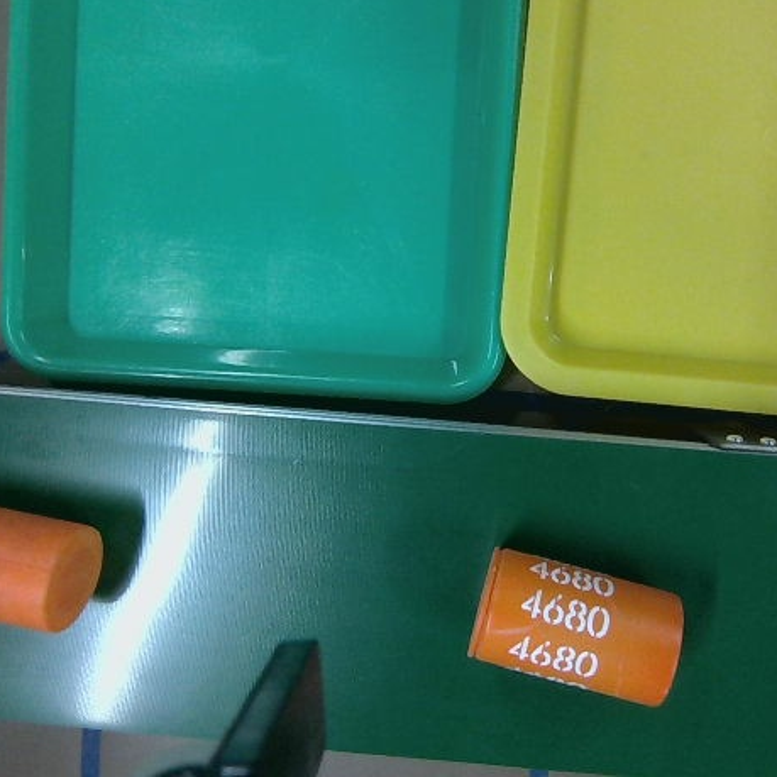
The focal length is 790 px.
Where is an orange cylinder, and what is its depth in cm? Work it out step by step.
Position in the image: (564, 623)
Edges: (481, 601), (679, 654)
Span in the image = sqrt((679 - 481)^2 + (654 - 601)^2) = 205 px
Actual span ≈ 8.4 cm
Depth = focal length * actual span / span in the image = 790 * 8.4 / 205 = 32.4 cm
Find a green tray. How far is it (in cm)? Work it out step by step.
Position in the image: (263, 154)
Edges: (8, 167), (508, 183)
Span in the image = sqrt((508 - 8)^2 + (183 - 167)^2) = 500 px
Actual span ≈ 24.7 cm
Depth = focal length * actual span / span in the image = 790 * 24.7 / 500 = 39.0 cm
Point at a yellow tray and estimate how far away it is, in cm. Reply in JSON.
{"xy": [774, 214], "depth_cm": 40.2}
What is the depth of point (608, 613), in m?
0.32
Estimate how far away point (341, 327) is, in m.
0.41
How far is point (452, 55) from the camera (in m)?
0.40
